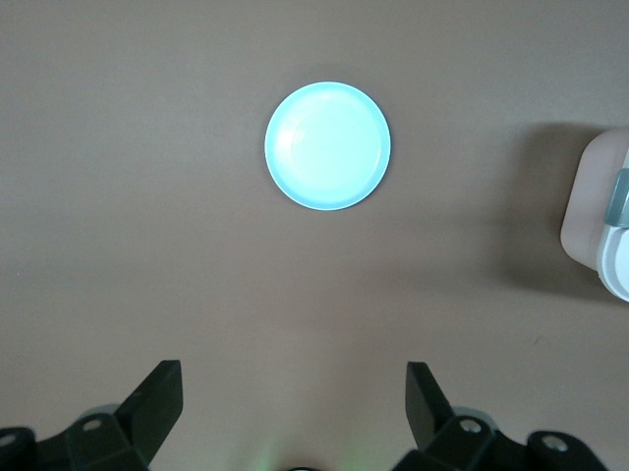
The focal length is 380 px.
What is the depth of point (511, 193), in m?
0.57
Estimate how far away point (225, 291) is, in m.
0.63
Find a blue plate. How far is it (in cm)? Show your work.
Position in the image: (328, 137)
Edges: (327, 82), (327, 209)
Apparent size = 209 − 82 = 127 px
Real size ≈ 18.4 cm
Depth = focal length × real size ÷ apparent size = 380 × 18.4 ÷ 127 = 55.1 cm
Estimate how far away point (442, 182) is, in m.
0.58
